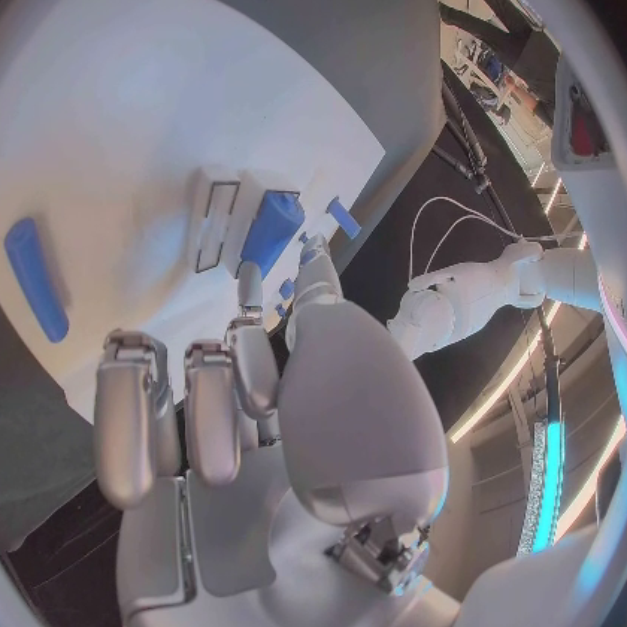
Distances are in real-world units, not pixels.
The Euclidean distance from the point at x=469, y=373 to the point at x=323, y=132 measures 125 cm.
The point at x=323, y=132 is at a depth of 14 cm.
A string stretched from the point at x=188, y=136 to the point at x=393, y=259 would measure 73 cm.
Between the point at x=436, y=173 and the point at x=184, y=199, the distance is 73 cm.
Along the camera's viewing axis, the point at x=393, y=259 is 70 cm out.
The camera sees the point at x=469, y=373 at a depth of 94 cm.
